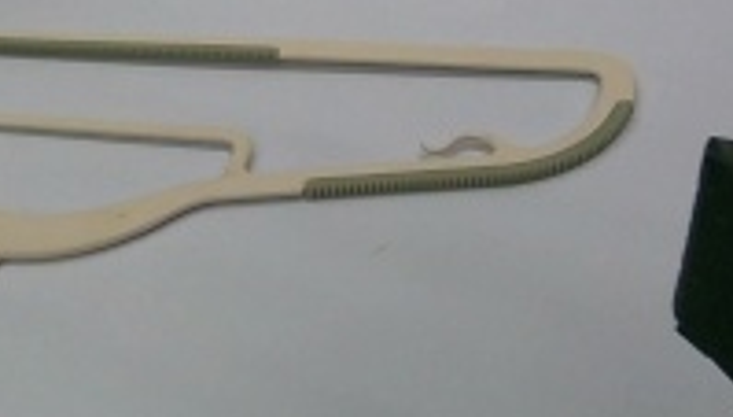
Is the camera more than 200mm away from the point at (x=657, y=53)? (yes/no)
Yes
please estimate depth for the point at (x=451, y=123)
Roughly 298mm
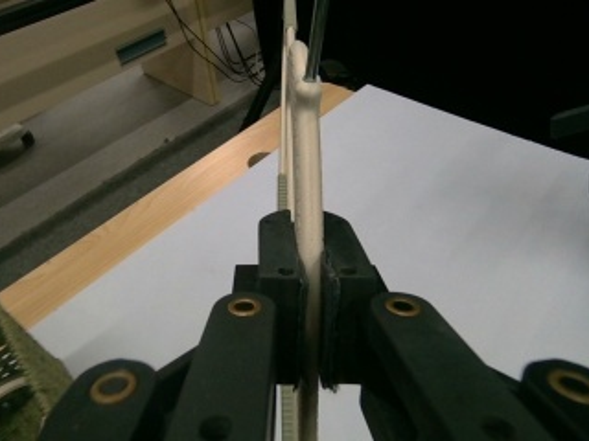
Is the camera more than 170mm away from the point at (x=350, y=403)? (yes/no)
Yes
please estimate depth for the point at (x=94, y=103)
Roughly 1872mm
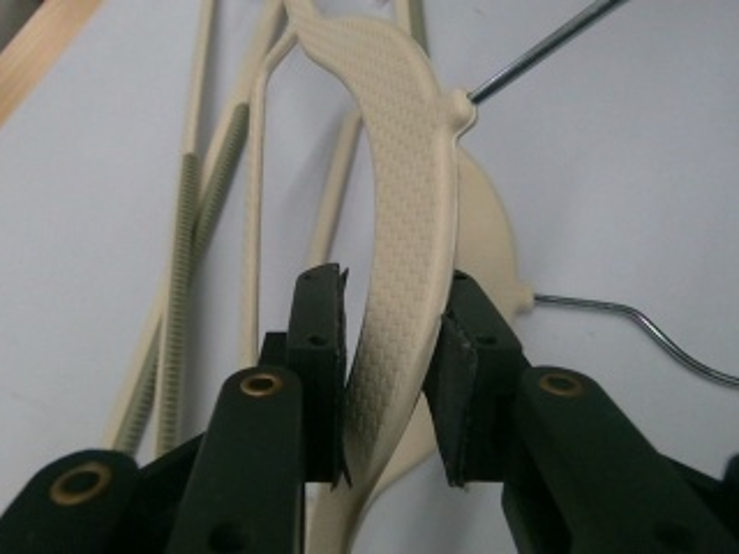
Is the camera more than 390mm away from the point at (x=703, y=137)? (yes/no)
No
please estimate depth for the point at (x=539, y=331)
Roughly 154mm
